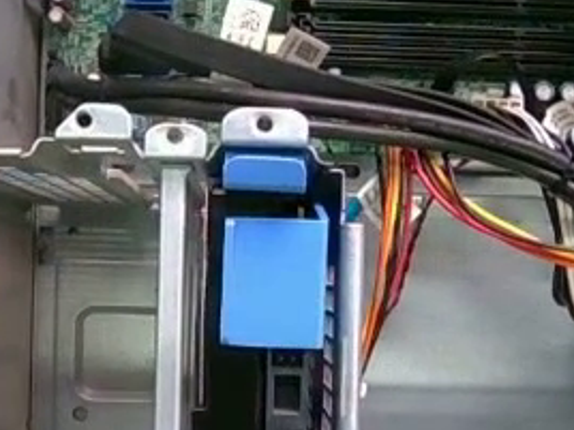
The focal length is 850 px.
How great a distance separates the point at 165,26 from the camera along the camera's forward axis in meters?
0.250

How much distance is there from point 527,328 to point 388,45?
12.1cm

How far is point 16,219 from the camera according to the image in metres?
0.285

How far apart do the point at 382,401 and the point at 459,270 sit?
59 mm

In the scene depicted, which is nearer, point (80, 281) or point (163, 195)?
point (163, 195)

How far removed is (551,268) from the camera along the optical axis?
335 millimetres

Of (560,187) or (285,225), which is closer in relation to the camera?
(285,225)

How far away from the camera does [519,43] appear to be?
12.35 inches

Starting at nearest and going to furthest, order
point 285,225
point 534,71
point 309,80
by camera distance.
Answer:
1. point 285,225
2. point 309,80
3. point 534,71

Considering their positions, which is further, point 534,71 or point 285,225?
point 534,71

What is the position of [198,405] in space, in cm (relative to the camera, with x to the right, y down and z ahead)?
(-1.9, 4.0, 17.4)

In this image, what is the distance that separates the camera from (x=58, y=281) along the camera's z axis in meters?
0.318

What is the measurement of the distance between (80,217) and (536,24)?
18.3 cm

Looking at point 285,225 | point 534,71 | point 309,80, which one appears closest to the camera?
point 285,225

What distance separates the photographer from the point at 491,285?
33.3 centimetres

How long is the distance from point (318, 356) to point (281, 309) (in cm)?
1.5

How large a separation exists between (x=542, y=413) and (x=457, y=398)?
34 mm

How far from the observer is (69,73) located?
0.285 m

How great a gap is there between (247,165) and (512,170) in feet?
0.389

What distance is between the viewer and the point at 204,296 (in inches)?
7.00

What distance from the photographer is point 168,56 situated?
9.80 inches

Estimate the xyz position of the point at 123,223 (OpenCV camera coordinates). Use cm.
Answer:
(-6.2, 0.4, 32.1)

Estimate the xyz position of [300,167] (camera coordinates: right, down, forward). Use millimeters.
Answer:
(3, -9, 168)
